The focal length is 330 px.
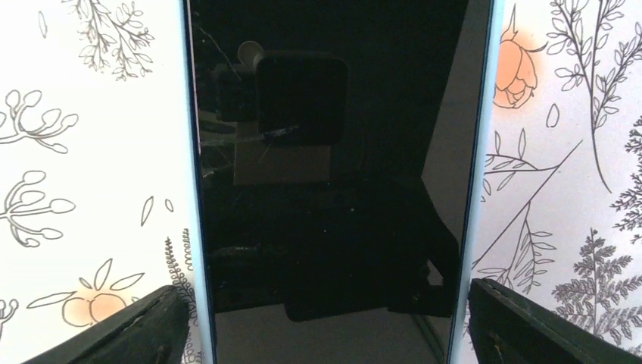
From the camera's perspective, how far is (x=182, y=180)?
8.8cm

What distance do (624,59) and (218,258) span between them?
0.434 feet

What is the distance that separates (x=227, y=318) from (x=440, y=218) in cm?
7.1

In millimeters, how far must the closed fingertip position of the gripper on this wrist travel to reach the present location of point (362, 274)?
13

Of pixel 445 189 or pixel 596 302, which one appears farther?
pixel 596 302

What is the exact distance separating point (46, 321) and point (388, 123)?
113 millimetres

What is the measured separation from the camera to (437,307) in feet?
0.342

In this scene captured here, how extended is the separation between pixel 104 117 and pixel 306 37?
0.055 metres

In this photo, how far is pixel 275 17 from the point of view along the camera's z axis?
3.12 inches

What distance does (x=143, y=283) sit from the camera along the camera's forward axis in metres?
0.094

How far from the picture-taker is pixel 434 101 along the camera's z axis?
0.290ft

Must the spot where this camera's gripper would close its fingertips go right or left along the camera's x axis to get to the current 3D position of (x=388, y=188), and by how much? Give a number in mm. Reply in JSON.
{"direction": "right", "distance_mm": 17}

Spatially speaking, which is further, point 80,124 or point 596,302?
point 596,302

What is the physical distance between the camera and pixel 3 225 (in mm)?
85

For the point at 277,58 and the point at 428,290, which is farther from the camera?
the point at 428,290

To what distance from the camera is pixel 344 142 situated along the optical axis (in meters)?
0.088

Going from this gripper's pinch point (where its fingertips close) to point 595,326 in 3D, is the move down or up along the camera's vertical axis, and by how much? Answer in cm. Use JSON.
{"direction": "down", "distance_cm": 1.9}

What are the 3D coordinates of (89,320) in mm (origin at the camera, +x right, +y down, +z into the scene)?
(-69, 40, 95)

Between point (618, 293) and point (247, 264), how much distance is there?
0.435 ft

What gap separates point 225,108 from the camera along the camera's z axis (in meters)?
0.083

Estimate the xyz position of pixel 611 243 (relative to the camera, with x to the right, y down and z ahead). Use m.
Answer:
(0.100, 0.020, 0.111)

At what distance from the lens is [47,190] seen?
3.33 inches

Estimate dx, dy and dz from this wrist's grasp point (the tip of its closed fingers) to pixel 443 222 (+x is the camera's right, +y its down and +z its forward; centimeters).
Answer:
(3.4, -2.3, 0.2)

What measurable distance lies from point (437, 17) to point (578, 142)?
0.199 ft

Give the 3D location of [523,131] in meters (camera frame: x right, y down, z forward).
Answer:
(0.061, -0.016, 0.097)
